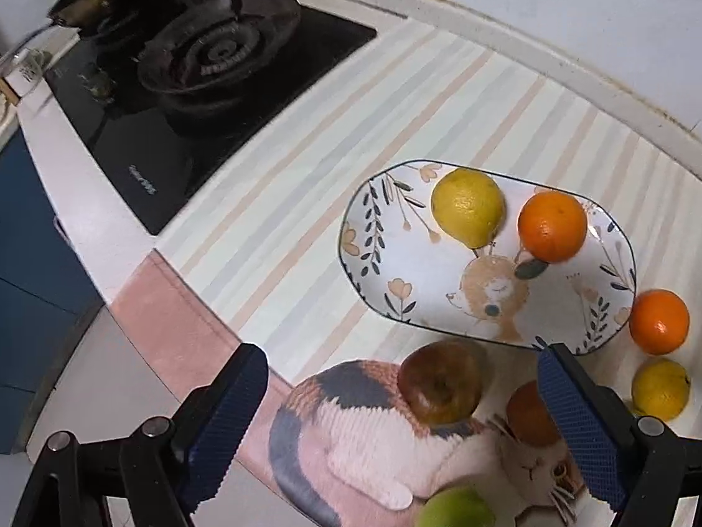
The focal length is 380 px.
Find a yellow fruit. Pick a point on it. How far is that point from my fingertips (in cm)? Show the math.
Where the fingertips would meet: pixel (400, 340), depth ≈ 13.1 cm
Yellow fruit: pixel (468, 201), depth ≈ 30.4 cm
Forward = object depth - fingertip depth = 30.4 - 13.1 = 17.3 cm
Right of the fingertips ≈ 5.5 cm
Down from the fingertips ≈ -6.6 cm
Distance = √(forward² + right² + down²) = √(17.3² + 5.5² + (-6.6)²) = 19.3 cm
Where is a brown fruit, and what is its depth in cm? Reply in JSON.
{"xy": [440, 384], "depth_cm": 25.2}
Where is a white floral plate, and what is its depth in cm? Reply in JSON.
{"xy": [413, 274], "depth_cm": 33.7}
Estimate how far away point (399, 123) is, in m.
0.417
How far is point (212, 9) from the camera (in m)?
0.470
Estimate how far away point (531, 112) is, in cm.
42.7
